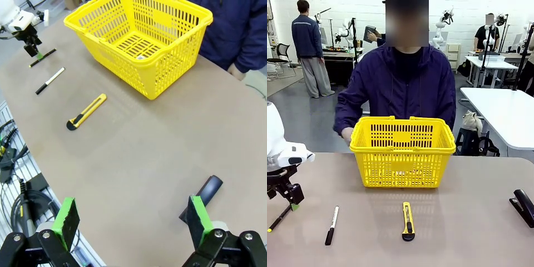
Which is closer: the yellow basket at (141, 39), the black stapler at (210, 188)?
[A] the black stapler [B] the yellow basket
A
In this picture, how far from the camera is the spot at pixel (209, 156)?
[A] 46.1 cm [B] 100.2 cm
A
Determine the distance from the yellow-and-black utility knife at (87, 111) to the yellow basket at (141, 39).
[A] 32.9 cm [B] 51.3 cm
A
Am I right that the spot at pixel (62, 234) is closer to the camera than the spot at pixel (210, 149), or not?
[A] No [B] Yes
B
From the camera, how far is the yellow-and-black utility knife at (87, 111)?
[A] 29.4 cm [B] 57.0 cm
B
